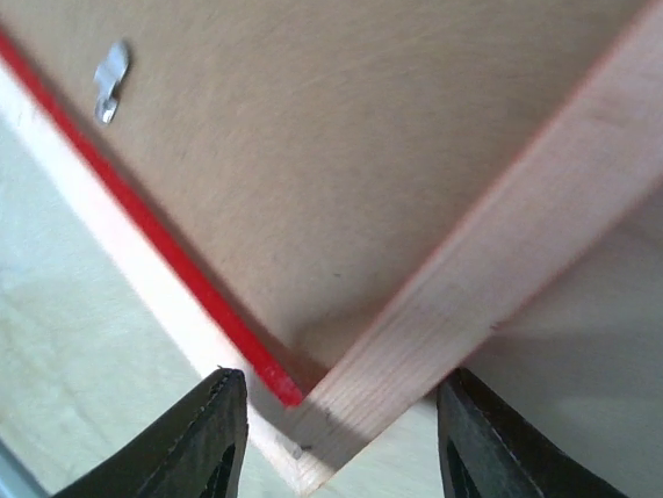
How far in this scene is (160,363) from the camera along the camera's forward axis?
0.504ft

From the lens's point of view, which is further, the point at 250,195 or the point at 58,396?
the point at 58,396

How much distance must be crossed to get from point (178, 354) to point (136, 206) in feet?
0.16

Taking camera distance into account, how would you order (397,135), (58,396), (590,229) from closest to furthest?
(590,229), (397,135), (58,396)

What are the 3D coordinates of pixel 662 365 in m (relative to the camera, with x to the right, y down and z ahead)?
(0.055, 0.019, 0.074)

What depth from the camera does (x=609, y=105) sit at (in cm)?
6.3

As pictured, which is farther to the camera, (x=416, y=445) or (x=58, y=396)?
(x=58, y=396)

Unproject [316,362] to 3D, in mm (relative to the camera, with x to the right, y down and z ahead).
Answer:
(-4, 28, 113)

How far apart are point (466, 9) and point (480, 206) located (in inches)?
1.37

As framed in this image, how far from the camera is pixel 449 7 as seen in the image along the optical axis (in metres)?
0.08

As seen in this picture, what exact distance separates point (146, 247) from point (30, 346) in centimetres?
12.0

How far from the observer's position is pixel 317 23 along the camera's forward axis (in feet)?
0.31

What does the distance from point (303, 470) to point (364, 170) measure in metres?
0.07

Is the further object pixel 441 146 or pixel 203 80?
pixel 203 80

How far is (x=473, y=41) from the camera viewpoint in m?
0.08

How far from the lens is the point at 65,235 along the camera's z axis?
170 millimetres

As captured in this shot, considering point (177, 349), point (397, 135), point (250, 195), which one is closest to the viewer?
point (397, 135)

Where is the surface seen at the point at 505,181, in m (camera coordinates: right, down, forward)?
(0.028, -0.011, 0.073)

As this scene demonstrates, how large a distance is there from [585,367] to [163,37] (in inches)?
4.88

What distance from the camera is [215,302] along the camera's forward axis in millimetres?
126

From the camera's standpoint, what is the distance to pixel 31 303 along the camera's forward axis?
0.20 meters

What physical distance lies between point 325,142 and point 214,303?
0.06 m

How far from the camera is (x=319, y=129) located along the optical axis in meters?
0.10
